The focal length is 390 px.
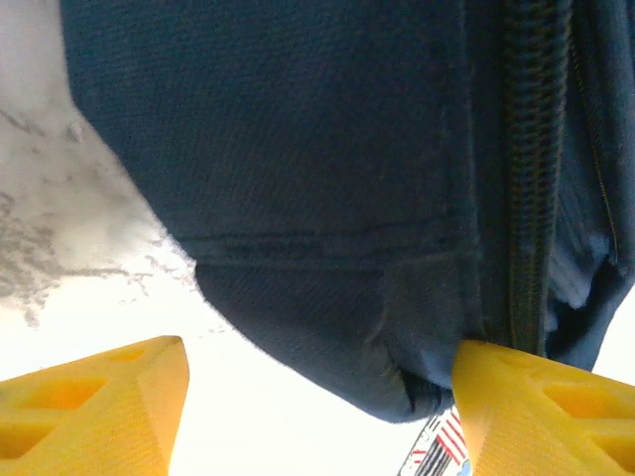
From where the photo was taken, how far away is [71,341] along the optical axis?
10.1 centimetres

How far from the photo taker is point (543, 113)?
0.06 meters

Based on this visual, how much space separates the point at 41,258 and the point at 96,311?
0.02 m

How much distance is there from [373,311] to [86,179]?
71 millimetres

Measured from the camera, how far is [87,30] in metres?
0.07

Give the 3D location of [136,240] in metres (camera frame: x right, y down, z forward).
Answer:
(-0.047, 0.001, 0.102)

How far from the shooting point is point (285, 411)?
18.6cm

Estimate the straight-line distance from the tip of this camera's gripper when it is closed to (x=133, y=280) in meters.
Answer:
0.06

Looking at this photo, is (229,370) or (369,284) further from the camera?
(229,370)

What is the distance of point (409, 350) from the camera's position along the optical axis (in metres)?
0.10

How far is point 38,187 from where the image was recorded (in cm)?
8.2

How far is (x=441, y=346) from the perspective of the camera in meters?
0.10

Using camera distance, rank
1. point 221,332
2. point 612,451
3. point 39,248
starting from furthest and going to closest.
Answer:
point 221,332 > point 39,248 > point 612,451

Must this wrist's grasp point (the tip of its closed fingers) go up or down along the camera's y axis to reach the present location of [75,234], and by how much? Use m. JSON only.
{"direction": "up", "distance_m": 0.030}

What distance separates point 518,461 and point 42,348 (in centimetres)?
10.9

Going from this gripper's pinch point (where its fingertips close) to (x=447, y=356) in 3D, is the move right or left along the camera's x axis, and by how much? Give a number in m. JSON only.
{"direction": "right", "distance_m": 0.033}

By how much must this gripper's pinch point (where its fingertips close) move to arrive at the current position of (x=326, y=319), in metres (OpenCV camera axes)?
(0.001, -0.012, -0.015)

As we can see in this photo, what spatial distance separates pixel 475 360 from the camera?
0.273 feet

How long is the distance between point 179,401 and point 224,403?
6.6 cm

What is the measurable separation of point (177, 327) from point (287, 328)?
0.06 metres

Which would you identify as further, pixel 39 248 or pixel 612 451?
pixel 39 248

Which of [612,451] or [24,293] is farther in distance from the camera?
[24,293]

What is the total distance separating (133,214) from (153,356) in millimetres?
38

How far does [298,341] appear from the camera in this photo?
8.5 cm

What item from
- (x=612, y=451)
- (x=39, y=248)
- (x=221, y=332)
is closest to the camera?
(x=612, y=451)

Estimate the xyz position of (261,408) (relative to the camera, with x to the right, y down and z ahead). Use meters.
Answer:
(-0.024, 0.076, 0.172)

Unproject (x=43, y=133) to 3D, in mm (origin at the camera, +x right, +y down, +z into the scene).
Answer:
(-56, -21, 79)
